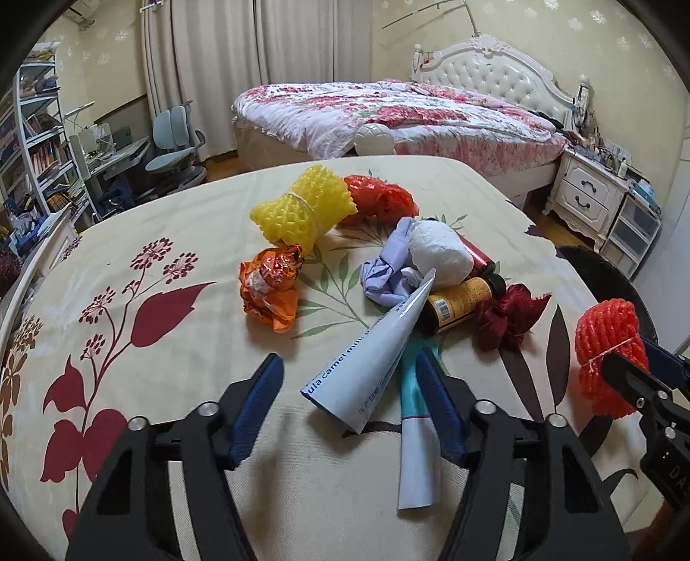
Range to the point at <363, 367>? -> 4.7 in.
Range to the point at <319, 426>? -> 4.9 in.
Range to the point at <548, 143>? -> 40.2 in.
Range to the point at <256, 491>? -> 3.9 in.
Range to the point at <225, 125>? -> 85.5 in.
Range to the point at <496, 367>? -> 5.6 in.
